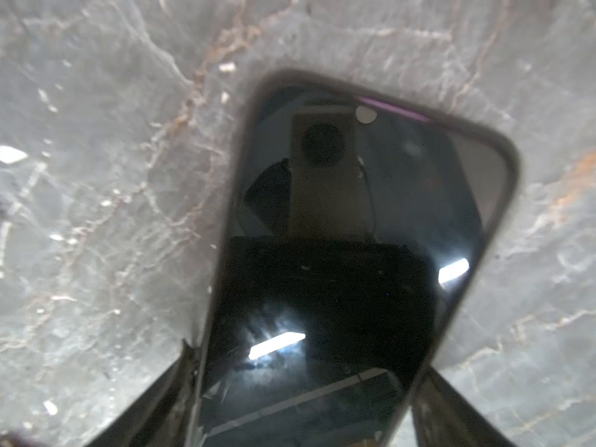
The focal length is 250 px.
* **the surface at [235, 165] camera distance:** 0.078 meters
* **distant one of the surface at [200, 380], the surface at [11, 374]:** the surface at [11, 374]
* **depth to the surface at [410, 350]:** 0.092 meters
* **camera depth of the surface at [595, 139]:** 0.070 meters
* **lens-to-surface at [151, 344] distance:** 0.099 meters
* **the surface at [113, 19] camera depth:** 0.069 meters
